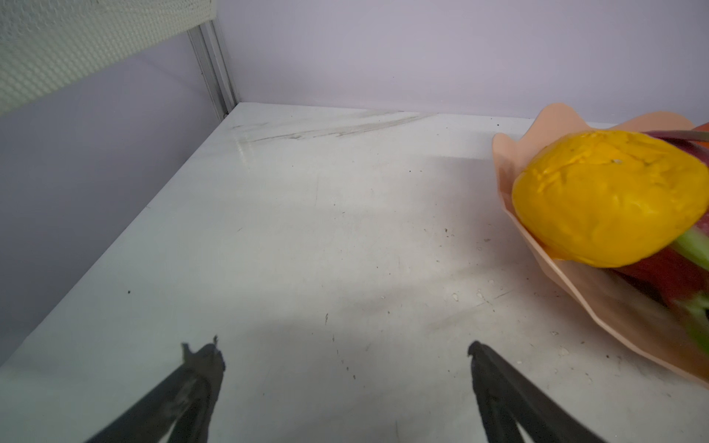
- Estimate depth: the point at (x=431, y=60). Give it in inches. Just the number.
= 14.2
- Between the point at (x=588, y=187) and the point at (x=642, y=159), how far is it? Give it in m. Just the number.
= 0.028
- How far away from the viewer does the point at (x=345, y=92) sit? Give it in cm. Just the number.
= 40.8
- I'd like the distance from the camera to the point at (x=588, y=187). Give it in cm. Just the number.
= 10.9
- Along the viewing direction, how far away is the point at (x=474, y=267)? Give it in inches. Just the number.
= 7.9
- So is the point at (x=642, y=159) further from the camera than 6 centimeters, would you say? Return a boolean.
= True
